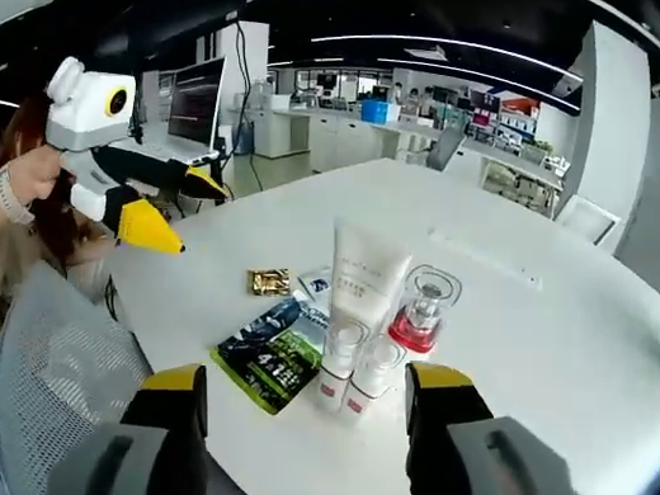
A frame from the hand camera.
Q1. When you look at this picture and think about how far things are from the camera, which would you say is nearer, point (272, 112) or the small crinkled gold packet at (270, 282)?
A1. small crinkled gold packet at (270, 282)

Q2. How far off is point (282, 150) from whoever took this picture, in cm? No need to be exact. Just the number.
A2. 356

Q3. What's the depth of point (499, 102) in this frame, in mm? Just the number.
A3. 3484

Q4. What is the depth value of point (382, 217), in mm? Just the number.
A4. 630

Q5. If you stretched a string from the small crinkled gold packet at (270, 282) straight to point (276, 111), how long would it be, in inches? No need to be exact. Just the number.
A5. 136

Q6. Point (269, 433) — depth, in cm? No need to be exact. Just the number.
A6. 21

